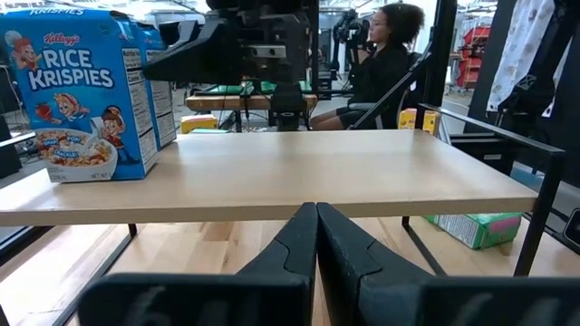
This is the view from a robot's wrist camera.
required lateral move for the blue cereal box at pixel (71,45) - left
the green box at pixel (482,230) offset left or right - right: 22.6 cm
gripper advance to level with the blue cereal box at pixel (71,45) - 12.0 cm
gripper advance to level with the green box at pixel (482,230) - 21.7 cm
